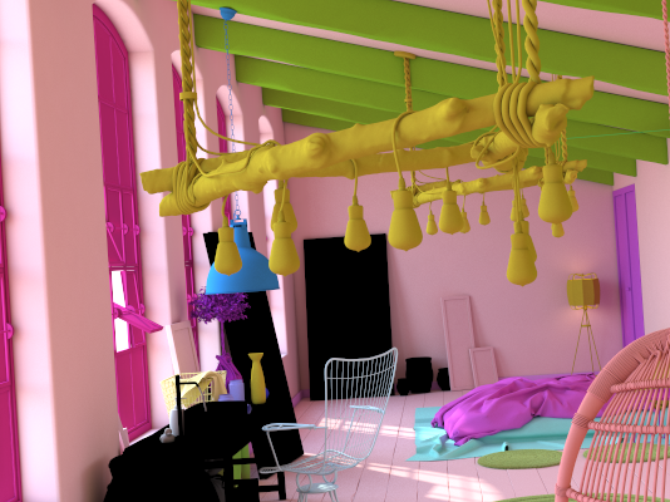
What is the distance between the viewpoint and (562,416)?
35.1 ft

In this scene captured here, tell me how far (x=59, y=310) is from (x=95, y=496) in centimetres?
114

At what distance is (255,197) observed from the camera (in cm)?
1266

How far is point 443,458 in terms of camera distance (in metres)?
10.1

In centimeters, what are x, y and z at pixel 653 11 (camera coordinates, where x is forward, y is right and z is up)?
(556, 161, 121)

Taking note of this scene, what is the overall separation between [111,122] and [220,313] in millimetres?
1639

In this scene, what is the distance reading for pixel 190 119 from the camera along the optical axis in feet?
13.9

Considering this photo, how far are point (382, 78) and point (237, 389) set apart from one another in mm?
3078

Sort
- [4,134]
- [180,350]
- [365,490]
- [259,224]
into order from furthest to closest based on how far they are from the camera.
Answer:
1. [259,224]
2. [365,490]
3. [180,350]
4. [4,134]

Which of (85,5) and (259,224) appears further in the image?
(259,224)

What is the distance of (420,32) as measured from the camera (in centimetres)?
769

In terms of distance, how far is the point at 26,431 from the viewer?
19.0 feet

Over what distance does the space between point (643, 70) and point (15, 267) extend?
4343 mm

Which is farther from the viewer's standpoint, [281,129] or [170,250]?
[281,129]

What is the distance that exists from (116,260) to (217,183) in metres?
3.76

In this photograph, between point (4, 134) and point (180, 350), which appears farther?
point (180, 350)

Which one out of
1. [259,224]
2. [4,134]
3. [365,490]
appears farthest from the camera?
[259,224]

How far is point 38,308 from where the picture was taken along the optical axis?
228 inches

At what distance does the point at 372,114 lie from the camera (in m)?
13.6

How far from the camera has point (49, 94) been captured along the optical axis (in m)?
6.01

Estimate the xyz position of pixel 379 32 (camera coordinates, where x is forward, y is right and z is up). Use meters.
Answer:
(7.71, 0.31, 1.52)

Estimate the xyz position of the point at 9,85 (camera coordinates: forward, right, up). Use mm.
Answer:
(5819, -1669, 848)

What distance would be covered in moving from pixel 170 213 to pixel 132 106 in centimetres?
427
